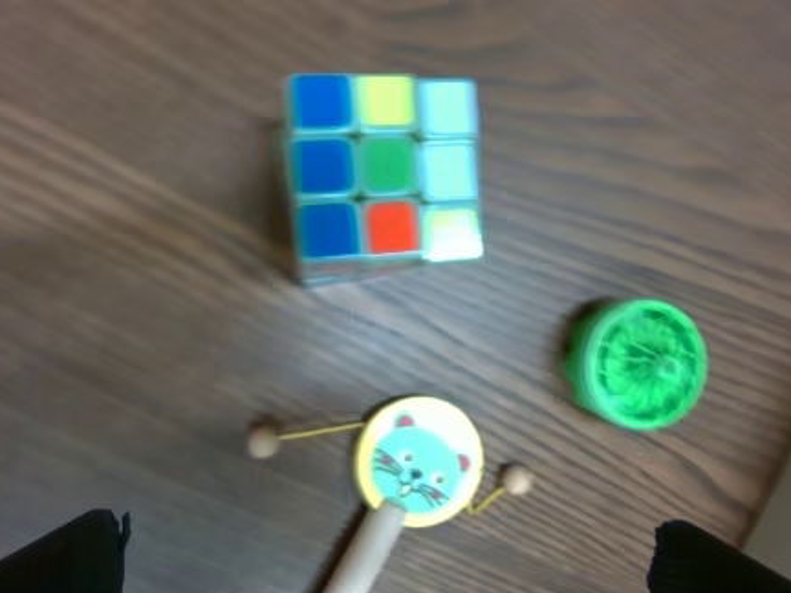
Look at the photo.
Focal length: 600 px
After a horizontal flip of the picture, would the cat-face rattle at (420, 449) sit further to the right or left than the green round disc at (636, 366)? right
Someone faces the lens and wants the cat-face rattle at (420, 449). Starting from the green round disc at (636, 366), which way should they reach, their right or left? right
